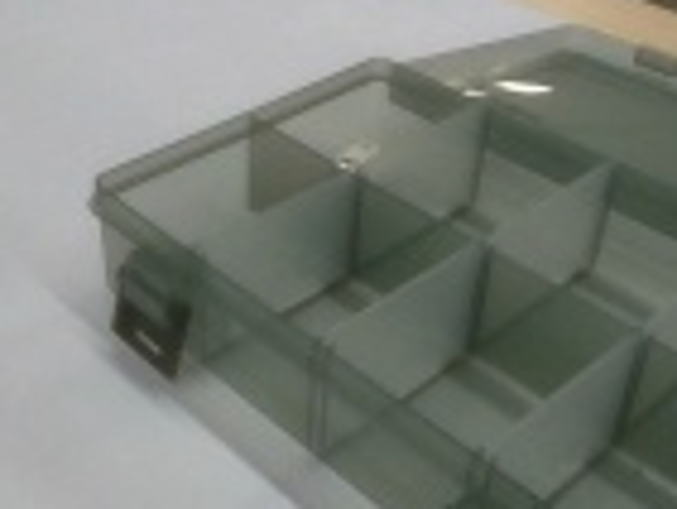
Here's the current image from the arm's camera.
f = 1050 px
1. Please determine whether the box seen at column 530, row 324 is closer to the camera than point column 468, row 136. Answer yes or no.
Yes
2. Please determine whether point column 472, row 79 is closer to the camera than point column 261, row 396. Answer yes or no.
No
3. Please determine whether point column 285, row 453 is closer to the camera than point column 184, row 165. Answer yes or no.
Yes
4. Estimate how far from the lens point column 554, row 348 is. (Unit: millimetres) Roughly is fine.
287 millimetres, roughly.
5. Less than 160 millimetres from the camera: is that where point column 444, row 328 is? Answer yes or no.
No
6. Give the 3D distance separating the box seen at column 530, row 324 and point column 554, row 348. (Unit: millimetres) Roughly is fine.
That's roughly 9 millimetres.
